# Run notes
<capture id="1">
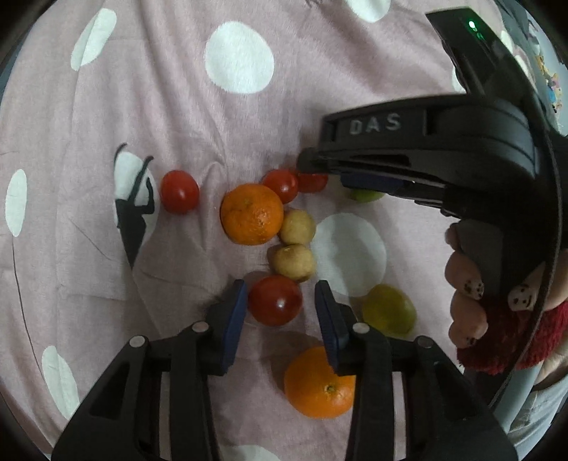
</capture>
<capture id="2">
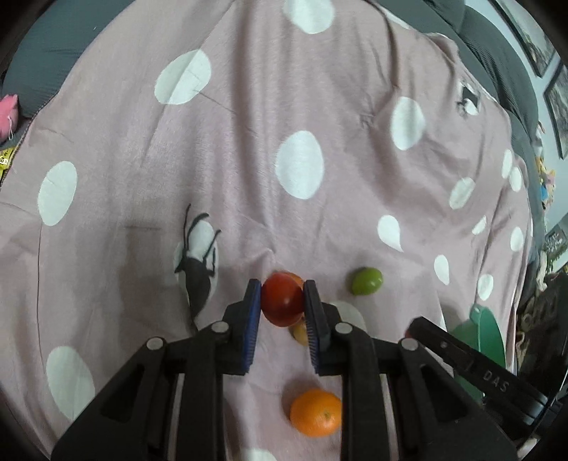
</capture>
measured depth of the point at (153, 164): 17 centimeters
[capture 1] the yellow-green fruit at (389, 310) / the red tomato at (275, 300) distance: 8 centimeters
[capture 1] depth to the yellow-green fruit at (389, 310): 13 centimeters
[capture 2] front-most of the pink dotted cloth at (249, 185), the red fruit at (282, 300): the red fruit
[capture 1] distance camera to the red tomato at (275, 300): 11 centimeters
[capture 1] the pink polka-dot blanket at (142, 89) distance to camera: 11 centimeters
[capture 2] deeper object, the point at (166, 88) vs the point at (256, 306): the point at (166, 88)
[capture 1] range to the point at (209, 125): 14 centimeters
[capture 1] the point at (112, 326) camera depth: 11 centimeters
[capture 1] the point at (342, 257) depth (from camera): 16 centimeters
